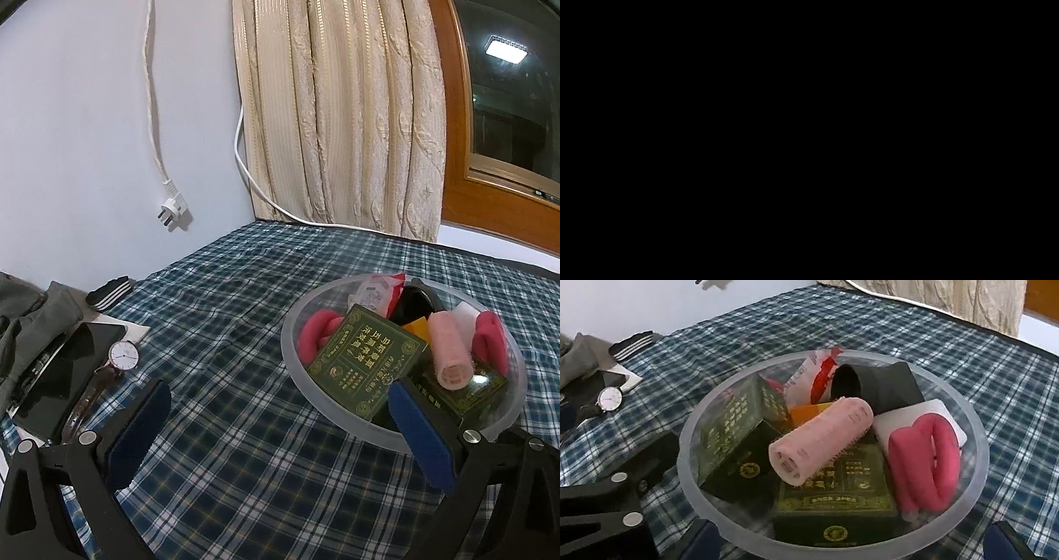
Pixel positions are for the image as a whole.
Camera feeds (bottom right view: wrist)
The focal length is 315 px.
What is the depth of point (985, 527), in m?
0.19
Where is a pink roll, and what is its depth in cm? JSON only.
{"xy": [821, 439], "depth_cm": 17.0}
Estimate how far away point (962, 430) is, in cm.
23.2
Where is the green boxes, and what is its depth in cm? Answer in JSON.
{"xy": [837, 498], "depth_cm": 16.3}
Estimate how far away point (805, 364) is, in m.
0.24
